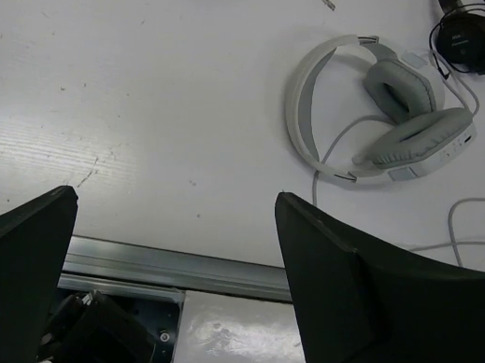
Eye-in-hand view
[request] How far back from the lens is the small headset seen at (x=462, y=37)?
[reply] The depth is 53.8 centimeters.
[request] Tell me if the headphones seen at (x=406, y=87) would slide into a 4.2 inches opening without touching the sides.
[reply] no
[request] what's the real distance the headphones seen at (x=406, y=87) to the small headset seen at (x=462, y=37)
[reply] Roughly 18.4 centimeters.
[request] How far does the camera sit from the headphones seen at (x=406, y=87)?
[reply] Approximately 45.1 centimeters.
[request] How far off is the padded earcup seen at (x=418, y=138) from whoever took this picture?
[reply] I'd estimate 41.2 centimeters.
